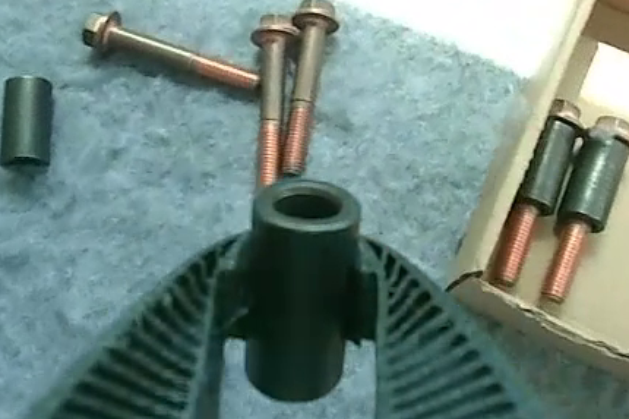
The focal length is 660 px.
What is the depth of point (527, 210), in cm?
24.5
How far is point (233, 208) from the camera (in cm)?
25.4
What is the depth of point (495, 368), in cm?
8.9
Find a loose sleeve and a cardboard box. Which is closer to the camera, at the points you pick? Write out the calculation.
Loose sleeve: pixel (28, 122), depth ~ 25.0 cm
Cardboard box: pixel (626, 365), depth ~ 20.0 cm
Compare the depths: 20.0 < 25.0
Closer: cardboard box
